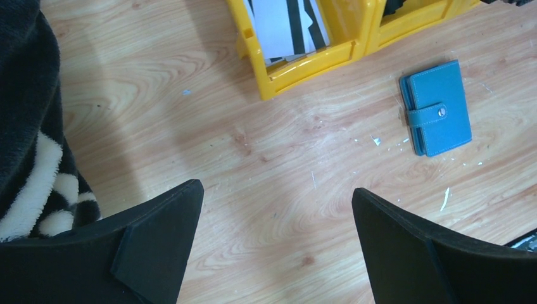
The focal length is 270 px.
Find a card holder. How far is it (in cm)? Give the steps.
Position in the image: (431, 88)
Endpoints: (428, 69), (446, 151)
Size in the image = √((446 − 428)² + (151 − 69)²) = 84 px
Real size ≈ 10.5 cm
Depth = focal length × real size / size in the image = 270 × 10.5 / 84 = 33.8 cm
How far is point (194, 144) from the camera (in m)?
0.296
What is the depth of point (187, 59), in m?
0.283
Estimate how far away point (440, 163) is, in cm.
36.3
